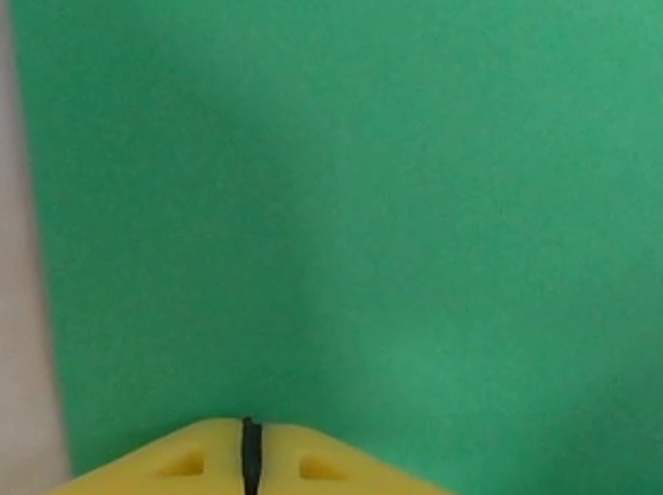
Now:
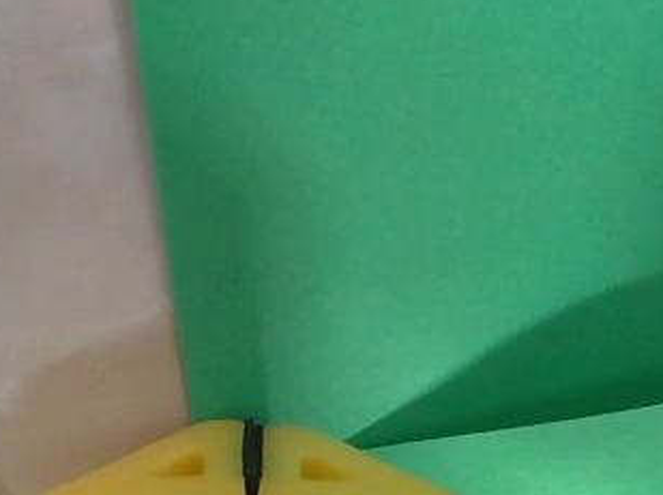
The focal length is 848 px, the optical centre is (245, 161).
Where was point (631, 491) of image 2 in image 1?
out of view
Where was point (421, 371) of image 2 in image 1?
out of view
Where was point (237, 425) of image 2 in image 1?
on the gripper
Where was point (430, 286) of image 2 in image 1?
out of view
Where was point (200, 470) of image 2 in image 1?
on the gripper
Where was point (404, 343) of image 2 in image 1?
out of view
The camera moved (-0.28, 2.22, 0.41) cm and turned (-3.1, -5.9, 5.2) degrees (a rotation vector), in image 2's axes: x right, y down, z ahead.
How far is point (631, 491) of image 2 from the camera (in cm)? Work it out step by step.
In image 1: out of view, so can't triangulate
Depth by eye: about 10.8 cm
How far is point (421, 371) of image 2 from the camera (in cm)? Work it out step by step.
In image 1: out of view, so can't triangulate
Depth by eye: about 9.8 cm
